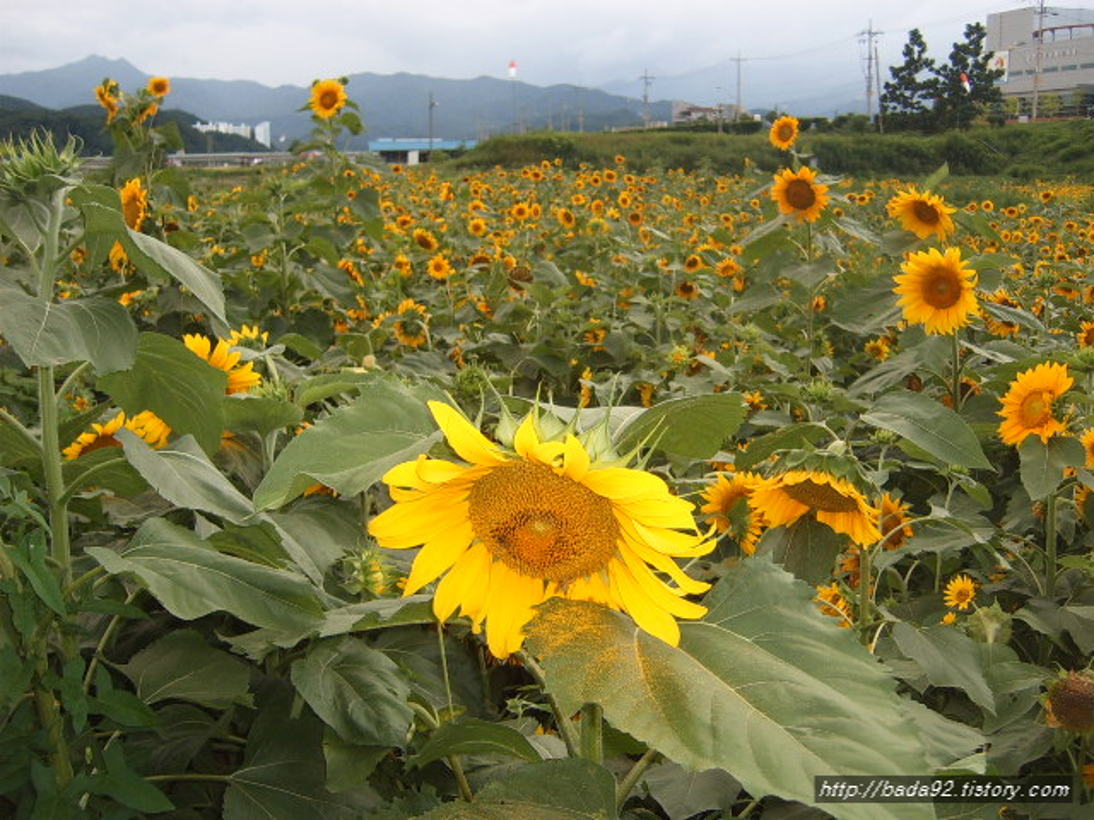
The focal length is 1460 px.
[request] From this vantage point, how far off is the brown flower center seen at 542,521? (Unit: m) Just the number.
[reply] 1.037
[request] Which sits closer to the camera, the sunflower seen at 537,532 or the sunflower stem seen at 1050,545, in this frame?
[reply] sunflower
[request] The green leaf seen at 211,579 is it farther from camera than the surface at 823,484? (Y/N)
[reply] N.
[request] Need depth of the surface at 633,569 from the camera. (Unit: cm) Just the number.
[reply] 104.9
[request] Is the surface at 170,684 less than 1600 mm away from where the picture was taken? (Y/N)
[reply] Y.
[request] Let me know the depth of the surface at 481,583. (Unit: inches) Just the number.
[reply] 42.9
